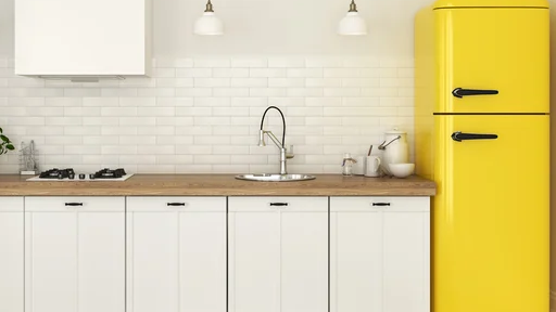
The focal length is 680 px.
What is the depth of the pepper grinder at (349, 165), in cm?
480.1
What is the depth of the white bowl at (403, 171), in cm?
458.2
